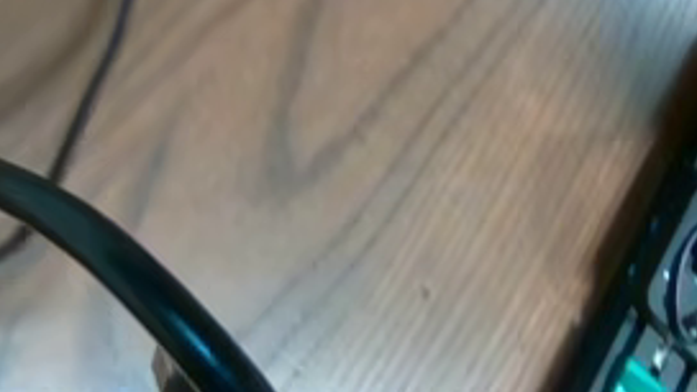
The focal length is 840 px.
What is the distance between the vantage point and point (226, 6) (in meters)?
0.306

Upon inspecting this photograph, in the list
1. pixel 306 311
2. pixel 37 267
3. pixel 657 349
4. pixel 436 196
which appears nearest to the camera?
pixel 37 267

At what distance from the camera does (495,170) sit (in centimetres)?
36.5

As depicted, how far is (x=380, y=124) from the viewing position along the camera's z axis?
336 mm

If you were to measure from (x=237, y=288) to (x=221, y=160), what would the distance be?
4.6cm

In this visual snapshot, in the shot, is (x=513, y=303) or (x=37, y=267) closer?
(x=37, y=267)

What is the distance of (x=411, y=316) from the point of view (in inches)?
13.28

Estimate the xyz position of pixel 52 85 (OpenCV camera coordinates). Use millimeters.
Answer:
(-96, -36, 273)

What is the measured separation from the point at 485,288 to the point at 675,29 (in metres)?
0.187

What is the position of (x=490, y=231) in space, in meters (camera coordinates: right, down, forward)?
(0.062, 0.016, 0.361)

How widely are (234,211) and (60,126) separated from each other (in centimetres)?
6.7

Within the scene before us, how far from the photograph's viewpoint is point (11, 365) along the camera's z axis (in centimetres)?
26.0

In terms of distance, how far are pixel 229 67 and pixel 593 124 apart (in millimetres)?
186

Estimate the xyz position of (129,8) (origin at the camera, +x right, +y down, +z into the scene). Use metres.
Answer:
(-0.075, -0.064, 0.287)

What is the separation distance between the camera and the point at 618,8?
1.358 feet

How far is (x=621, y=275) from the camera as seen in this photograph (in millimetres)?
400

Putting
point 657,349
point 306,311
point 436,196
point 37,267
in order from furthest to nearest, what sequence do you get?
point 657,349 → point 436,196 → point 306,311 → point 37,267

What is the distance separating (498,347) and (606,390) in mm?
52

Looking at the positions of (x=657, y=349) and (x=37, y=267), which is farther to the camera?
(x=657, y=349)

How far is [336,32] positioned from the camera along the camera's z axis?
1.081ft

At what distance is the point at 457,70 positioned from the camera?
0.358 m

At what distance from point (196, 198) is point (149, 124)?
0.030 meters

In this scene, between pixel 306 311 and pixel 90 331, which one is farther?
pixel 306 311
